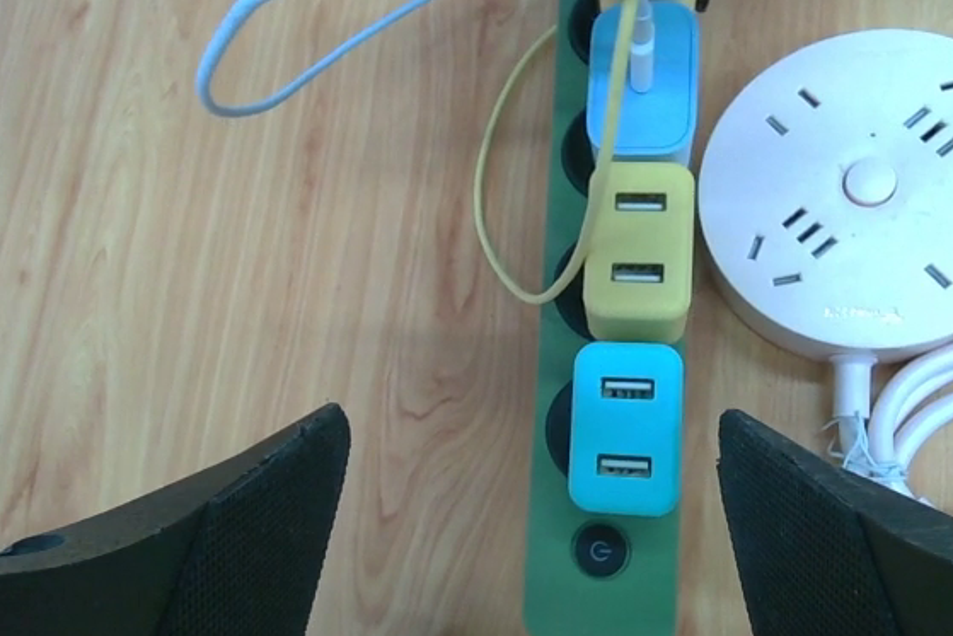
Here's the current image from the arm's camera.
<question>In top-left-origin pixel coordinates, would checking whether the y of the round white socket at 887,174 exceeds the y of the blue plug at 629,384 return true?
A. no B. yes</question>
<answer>A.</answer>
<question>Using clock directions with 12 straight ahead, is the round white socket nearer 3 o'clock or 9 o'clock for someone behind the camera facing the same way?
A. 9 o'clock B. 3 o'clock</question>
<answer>B.</answer>
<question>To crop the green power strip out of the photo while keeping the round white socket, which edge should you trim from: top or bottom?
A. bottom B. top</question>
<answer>A.</answer>
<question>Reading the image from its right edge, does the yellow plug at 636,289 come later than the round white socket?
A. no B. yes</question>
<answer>B.</answer>
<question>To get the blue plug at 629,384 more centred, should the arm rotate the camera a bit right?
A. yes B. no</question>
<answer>A.</answer>
